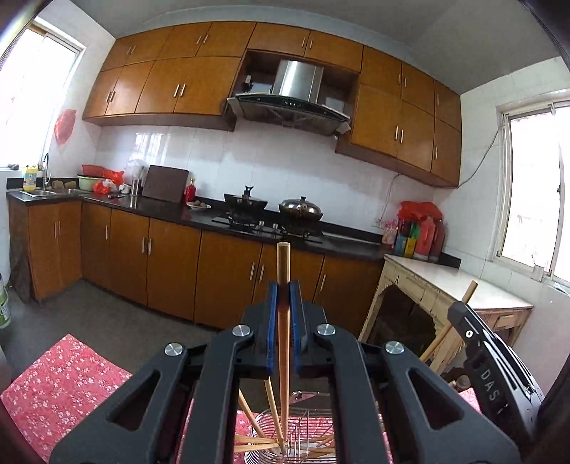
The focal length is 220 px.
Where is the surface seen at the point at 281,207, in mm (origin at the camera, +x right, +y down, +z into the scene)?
(-22, -162, 1472)

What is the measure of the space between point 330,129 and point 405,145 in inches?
23.15

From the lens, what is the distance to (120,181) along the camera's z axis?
1565 mm

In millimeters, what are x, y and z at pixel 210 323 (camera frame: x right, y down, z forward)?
(-499, 610, 1328)

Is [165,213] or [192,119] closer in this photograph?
[165,213]

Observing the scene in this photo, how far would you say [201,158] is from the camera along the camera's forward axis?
168.5 centimetres

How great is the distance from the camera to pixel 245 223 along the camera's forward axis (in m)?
1.408

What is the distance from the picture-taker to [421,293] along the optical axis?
32.05 inches

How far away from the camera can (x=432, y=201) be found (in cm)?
181.2

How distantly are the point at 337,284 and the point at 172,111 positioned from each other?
1653 millimetres

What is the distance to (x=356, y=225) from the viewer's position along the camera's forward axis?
1.816 m

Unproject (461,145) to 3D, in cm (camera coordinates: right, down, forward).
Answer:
(158.8, -77.9, 137.8)

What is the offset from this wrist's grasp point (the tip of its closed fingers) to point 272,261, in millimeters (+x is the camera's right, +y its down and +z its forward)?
(-70, 134, 1134)

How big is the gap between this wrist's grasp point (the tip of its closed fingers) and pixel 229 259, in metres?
1.174

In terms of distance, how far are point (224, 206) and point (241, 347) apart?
1.717 m

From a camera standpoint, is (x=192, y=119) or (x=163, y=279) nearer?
(x=163, y=279)

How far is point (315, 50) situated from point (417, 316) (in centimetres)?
204.0

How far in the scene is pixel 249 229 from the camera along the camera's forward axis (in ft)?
4.306

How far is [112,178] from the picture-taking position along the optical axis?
4.948ft

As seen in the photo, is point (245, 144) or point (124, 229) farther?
point (245, 144)

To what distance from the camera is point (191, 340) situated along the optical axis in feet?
3.866

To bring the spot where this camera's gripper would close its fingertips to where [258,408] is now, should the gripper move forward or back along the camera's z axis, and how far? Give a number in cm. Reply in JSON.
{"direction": "forward", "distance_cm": 66.3}

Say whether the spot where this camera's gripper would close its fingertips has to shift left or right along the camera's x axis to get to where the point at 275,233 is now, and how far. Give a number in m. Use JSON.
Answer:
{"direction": "left", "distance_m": 0.054}

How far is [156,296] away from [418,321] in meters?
1.741

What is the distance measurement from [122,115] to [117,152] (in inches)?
20.91
